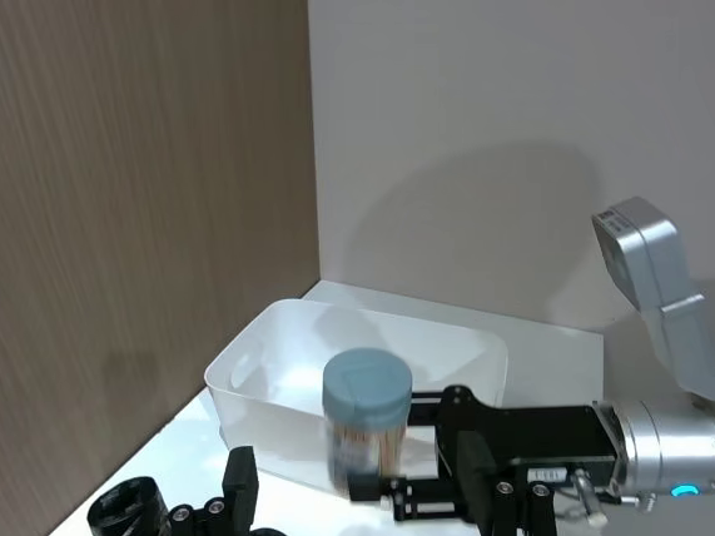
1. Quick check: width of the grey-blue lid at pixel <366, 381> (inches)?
About 1.9 inches
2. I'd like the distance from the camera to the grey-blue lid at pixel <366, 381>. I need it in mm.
About 271 millimeters
